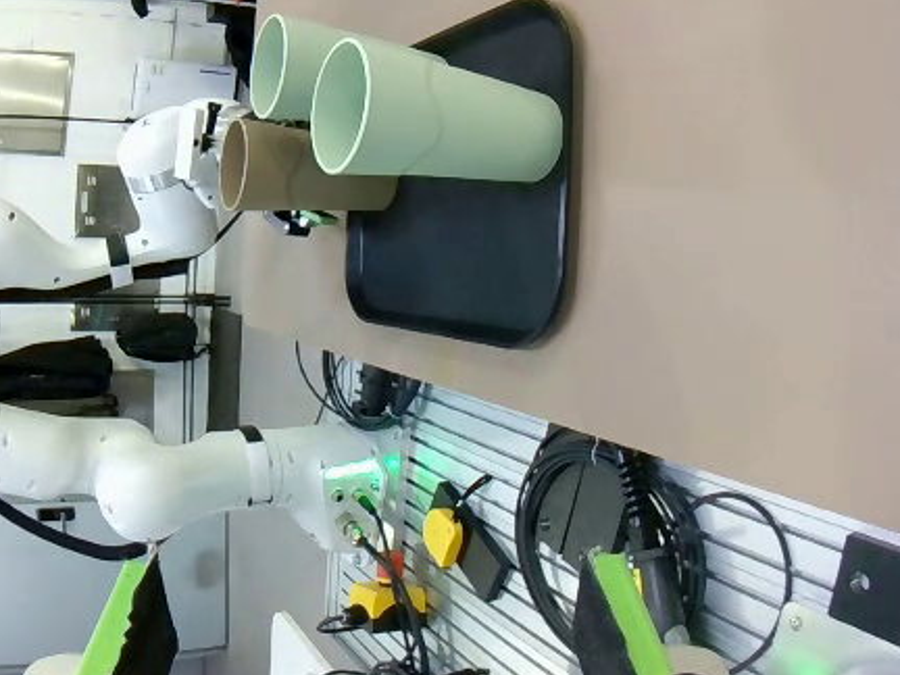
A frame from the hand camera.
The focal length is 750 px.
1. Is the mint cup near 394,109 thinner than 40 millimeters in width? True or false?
False.
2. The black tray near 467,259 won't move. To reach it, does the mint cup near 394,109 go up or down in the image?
down
